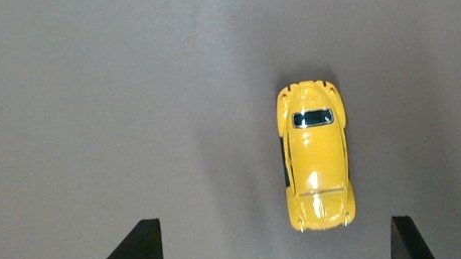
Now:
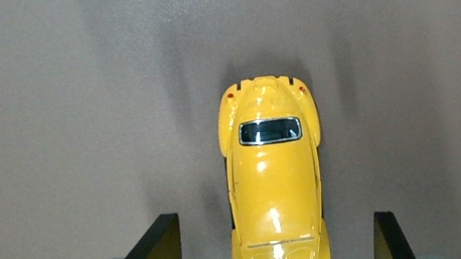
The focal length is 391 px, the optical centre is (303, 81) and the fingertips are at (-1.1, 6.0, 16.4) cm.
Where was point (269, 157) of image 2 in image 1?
[311, 136]
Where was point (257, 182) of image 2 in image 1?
[303, 153]
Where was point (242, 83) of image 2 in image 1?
[291, 86]
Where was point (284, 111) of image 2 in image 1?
[320, 104]
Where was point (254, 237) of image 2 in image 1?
[303, 189]
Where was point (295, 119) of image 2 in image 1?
[328, 110]
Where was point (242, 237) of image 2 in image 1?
[295, 190]
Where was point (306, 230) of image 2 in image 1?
[338, 183]
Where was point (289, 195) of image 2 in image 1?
[326, 161]
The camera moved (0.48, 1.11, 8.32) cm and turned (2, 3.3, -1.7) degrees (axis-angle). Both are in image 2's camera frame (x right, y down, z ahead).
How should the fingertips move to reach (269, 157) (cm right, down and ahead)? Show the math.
Same point in image 1: (311, 136)
Lens distortion: small
Corrected for the turn = (311, 136) rotated by (-2, -3.3, 1.7) degrees = (287, 150)
Disparity in x = 287 - 269 = 18 px
Pixels from centre = 287 - 303 = -16 px
Depth = (focal length × move right - pixels from centre × move ahead) / disparity = (391 × 0.48 - (-16) × 8.32) / 18 = (187.68 - (-133.12)) / 18 = 320.8 / 18 = 17.8 cm
Right of the camera = (x - centre x) × depth / focal length = (269 - 303) × 17.8 / 391 = -1.5 cm
Down from the camera = (y - centre y) × depth / focal length = (157 - 81) × 17.8 / 391 = 3.5 cm
Offset = (right, down, depth) - fingertips = (-1.5, 3.5, 17.8) - (-1.1, 6.0, 16.4) = (-0.4, -2.5, 1.4) cm
Between the fingers? no
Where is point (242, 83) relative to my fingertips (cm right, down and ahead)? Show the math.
Same point in image 1: (291, 86)
Lens distortion: small
Corrected for the turn = (291, 86) rotated by (-2, -3.3, 1.7) degrees = (268, 99)
Disparity in x = 268 - 242 = 26 px
Pixels from centre = 268 - 303 = -35 px
Depth = (focal length × move right - pixels from centre × move ahead) / disparity = (391 × 0.48 - (-35) × 8.32) / 26 = (187.68 - (-291.2)) / 26 = 478.88 / 26 = 18.4 cm
Right of the camera = (x - centre x) × depth / focal length = (242 - 303) × 18.4 / 391 = -2.9 cm
Down from the camera = (y - centre y) × depth / focal length = (83 - 81) × 18.4 / 391 = 0.1 cm
Offset = (right, down, depth) - fingertips = (-2.9, 0.1, 18.4) - (-1.1, 6.0, 16.4) = (-1.8, -5.9, 2.0) cm
Between the fingers? no
